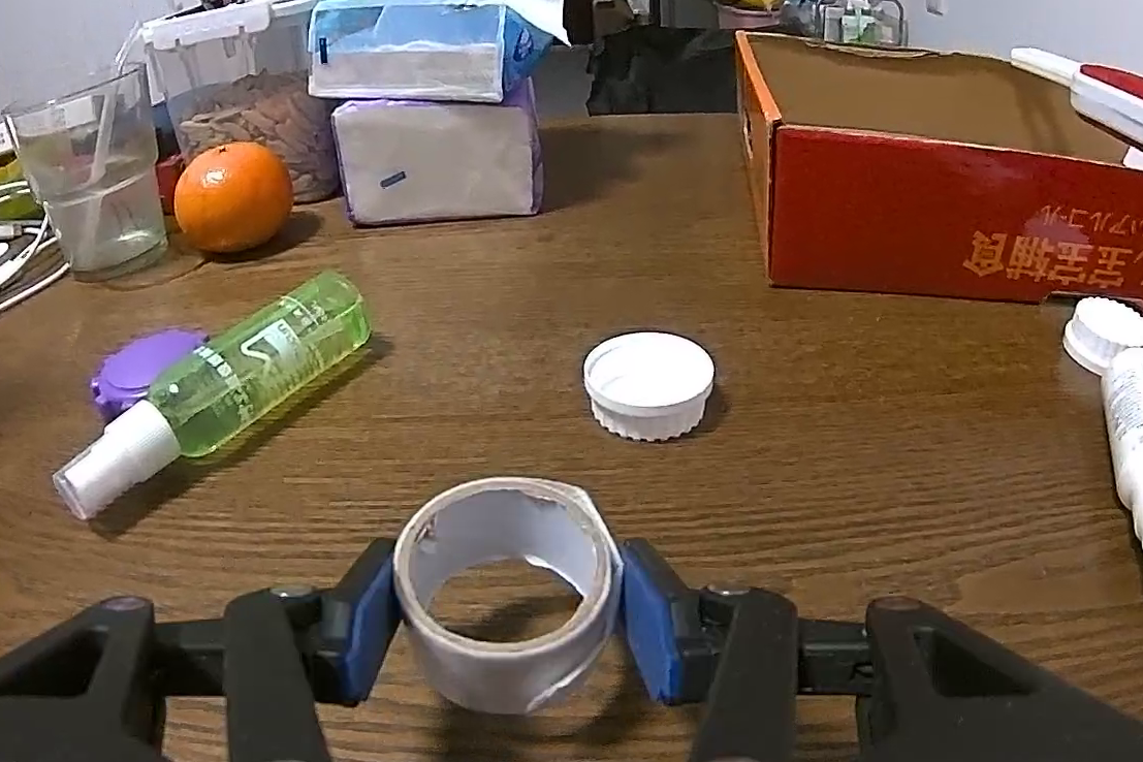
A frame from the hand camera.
Along the camera's left-right direction, which way would the green spray bottle at <229, 386> have to move to get farther from the white cap at <649, 386>: right or left? -> left
Would the claim 'the white cap at <649, 386> sits to the left of the green spray bottle at <229, 386> from the camera's view' be a mistake? -> yes
